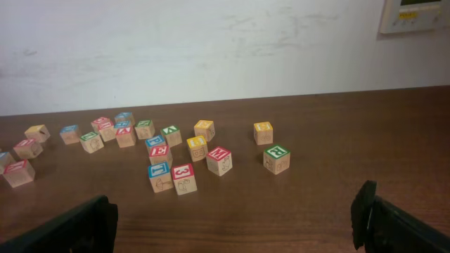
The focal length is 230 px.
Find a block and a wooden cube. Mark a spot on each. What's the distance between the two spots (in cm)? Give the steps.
Block: at (277, 154), depth ~ 35.0 cm
Wooden cube: at (219, 161), depth ~ 35.1 cm
Gap in the image plane ~ 8.9 cm
Depth gap = 35.1 - 35.0 = 0.1 cm
Distance = sqrt(gap in the image plane**2 + depth gap**2) = sqrt(8.9**2 + 0.1**2) = 8.9 cm
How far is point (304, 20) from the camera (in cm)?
51.8
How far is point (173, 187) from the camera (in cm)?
35.1
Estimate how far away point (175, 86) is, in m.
0.618
